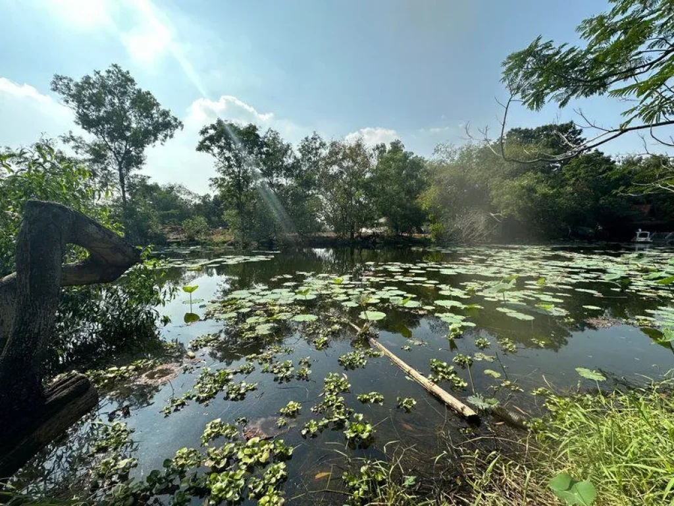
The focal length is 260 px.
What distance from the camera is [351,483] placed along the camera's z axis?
1587 mm

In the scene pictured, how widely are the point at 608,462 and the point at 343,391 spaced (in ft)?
6.20

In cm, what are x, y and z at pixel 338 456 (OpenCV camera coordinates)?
(1, 147, 185)

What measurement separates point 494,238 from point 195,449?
2363cm

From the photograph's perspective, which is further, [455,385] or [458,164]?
[458,164]

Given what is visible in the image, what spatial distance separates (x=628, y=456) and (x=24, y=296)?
3.54 metres

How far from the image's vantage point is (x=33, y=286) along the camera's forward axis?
1.60 meters

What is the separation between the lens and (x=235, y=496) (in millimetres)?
1527

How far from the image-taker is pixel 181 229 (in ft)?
90.9

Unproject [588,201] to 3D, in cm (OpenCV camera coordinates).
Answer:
(1984, -407, 2016)

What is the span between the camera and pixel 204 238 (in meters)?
24.1

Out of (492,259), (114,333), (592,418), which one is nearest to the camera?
(592,418)

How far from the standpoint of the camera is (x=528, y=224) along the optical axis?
67.3 feet

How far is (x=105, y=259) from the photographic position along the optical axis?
2.45 m

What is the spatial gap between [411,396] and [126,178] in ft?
90.2

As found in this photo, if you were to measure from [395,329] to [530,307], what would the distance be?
2.50 metres

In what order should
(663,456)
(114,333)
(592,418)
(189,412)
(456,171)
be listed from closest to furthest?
1. (663,456)
2. (592,418)
3. (189,412)
4. (114,333)
5. (456,171)

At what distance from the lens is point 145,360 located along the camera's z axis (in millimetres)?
3312

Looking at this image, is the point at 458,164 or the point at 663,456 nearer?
the point at 663,456

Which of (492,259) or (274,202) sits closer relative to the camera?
(492,259)

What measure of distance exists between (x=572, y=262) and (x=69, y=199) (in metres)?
14.0

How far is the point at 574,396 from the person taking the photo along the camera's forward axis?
7.64ft

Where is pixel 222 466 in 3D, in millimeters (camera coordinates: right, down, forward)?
(-782, 1454, 1741)
